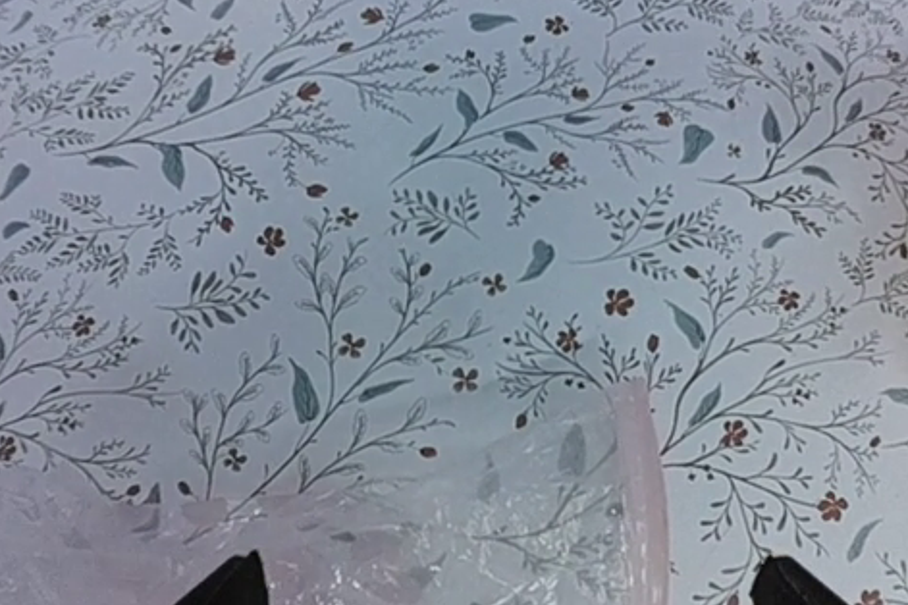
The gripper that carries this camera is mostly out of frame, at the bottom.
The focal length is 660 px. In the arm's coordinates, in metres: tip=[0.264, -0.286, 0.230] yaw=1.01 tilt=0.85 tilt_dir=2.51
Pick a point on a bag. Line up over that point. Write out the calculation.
Bag: pixel (438, 582)
Where the gripper would land: (474, 549)
Offset right in the picture ≈ -0.018 m
Offset up in the picture ≈ -0.017 m
Picture right, in the arm's axes = (cos(yaw), sin(yaw)) = (cos(1.01), sin(1.01)) = (0.532, 0.847)
Picture up, in the arm's axes = (-sin(yaw), cos(yaw)) = (-0.847, 0.532)
Move = offset right × picture right + offset up × picture up = -0.018 × (0.532, 0.847) + (-0.017) × (-0.847, 0.532) = (0.005, -0.024) m
Target = tip + move = (0.264, -0.286) + (0.005, -0.024) = (0.269, -0.310) m
Distance to move = √(0.005² + (-0.024)²) = 0.025 m
Lined up to begin with (within 0.02 m)? 0.025 ≥ 0.02, so no
